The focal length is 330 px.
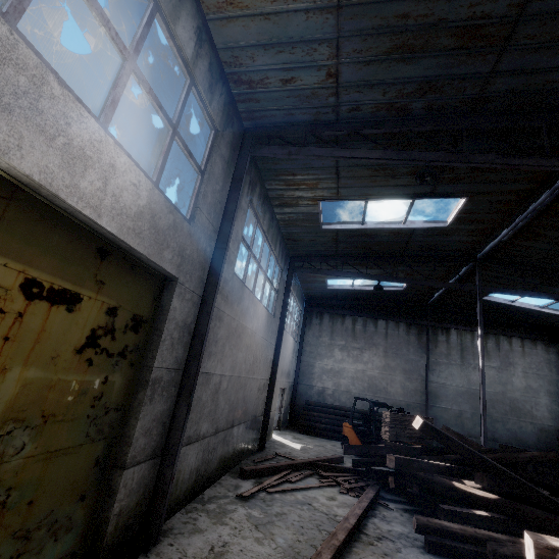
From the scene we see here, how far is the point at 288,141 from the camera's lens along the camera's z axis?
714 cm

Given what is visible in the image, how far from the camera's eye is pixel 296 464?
10.6 m

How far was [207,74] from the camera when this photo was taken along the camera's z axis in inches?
213

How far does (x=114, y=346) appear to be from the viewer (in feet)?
14.4

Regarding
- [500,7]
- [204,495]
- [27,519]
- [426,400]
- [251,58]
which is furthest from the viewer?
[426,400]

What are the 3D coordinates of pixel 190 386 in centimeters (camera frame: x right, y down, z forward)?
(-154, 184, 584)

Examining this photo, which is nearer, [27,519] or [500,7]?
[27,519]

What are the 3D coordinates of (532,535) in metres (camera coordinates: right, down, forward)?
(2.39, 2.40, 3.11)

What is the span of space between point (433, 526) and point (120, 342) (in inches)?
270

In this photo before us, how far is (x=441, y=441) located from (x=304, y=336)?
1523 centimetres

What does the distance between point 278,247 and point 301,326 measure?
1051 cm

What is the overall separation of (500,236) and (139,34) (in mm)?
12505

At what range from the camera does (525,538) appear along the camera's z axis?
3159mm

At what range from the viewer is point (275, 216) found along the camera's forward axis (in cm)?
1134

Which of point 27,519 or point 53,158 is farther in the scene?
point 27,519

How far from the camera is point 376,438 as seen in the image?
13.7 m

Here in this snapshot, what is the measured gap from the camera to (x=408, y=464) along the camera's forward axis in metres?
7.72

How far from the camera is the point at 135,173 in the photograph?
4002mm

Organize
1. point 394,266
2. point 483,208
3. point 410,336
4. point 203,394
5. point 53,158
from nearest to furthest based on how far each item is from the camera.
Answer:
point 53,158 < point 203,394 < point 483,208 < point 394,266 < point 410,336

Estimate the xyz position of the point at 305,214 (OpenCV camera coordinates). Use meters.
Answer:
(0.91, -2.25, 11.11)

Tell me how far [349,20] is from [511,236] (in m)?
10.0

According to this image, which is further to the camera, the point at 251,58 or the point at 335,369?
the point at 335,369

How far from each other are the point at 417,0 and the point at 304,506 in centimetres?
997
